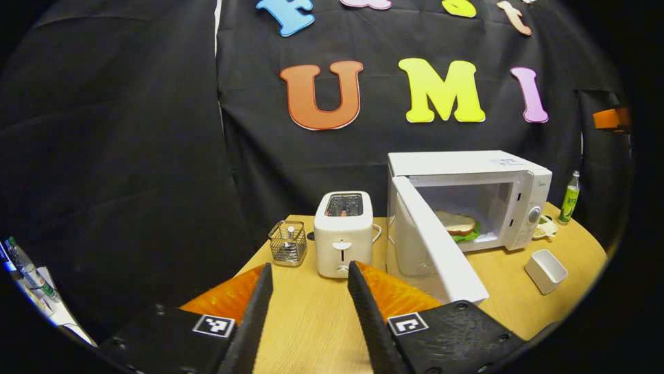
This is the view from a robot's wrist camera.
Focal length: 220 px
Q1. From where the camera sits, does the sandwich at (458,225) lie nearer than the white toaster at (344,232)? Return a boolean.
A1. False

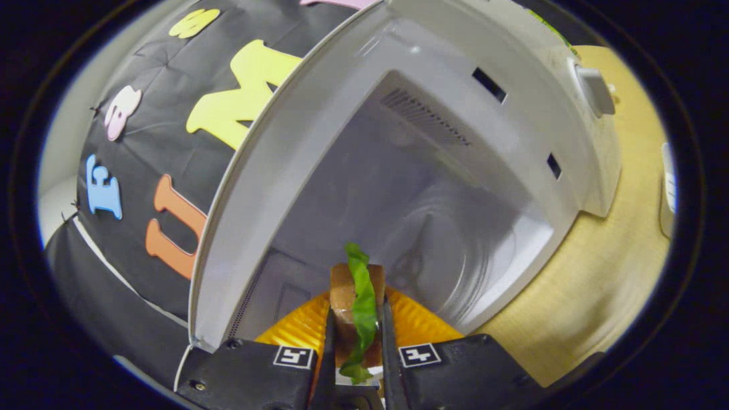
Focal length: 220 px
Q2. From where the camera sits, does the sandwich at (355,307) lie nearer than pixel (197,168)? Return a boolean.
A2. True

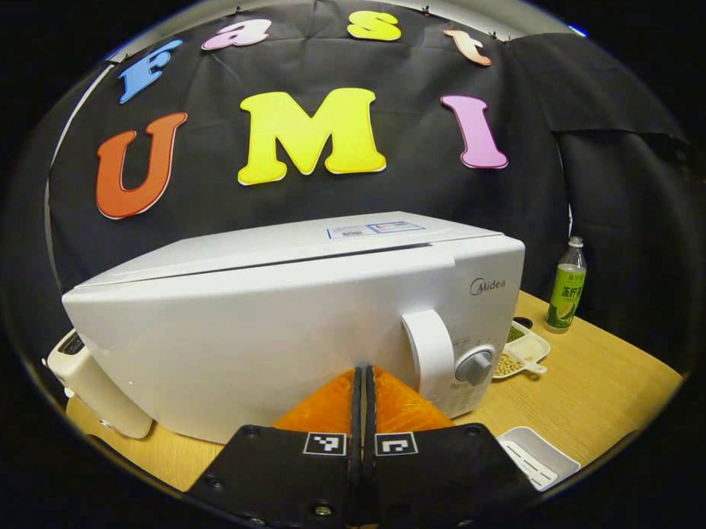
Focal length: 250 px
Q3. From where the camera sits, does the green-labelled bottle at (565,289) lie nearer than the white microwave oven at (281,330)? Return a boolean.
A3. False

